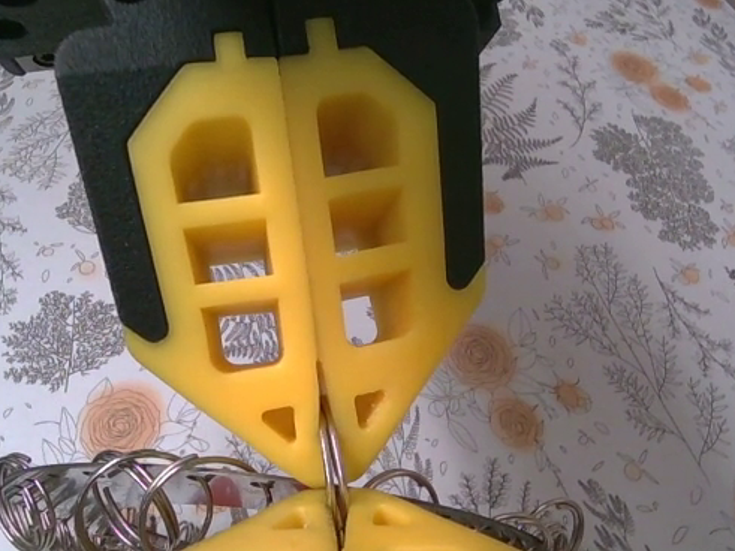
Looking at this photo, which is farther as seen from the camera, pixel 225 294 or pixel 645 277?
pixel 645 277

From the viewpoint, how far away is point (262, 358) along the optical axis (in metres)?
0.312

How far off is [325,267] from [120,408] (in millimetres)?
245

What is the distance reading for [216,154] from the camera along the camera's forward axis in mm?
81

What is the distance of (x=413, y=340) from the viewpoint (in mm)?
87

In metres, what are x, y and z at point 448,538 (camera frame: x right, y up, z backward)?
(0.010, -0.033, -0.072)

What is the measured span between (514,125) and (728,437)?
25.1cm

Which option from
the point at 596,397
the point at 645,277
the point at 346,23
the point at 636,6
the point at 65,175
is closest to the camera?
the point at 346,23

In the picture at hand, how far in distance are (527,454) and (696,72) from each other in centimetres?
39.8

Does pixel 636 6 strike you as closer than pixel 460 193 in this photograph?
No

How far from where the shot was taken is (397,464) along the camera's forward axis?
0.292 metres

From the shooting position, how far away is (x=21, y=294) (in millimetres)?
310

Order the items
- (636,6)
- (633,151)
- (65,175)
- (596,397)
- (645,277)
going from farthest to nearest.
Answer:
(636,6), (633,151), (645,277), (65,175), (596,397)

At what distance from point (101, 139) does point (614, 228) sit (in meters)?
0.389

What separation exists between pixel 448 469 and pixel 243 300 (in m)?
0.242

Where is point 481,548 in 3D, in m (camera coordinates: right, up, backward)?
(0.014, -0.033, -0.070)

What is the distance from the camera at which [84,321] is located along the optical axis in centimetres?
30.7

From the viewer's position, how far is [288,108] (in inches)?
2.94

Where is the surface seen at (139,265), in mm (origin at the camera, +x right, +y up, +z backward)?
(-30, 1, -75)

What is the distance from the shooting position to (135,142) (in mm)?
72

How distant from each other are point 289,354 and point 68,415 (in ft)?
0.811

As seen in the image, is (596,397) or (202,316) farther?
(596,397)

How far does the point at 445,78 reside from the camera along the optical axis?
0.259 feet
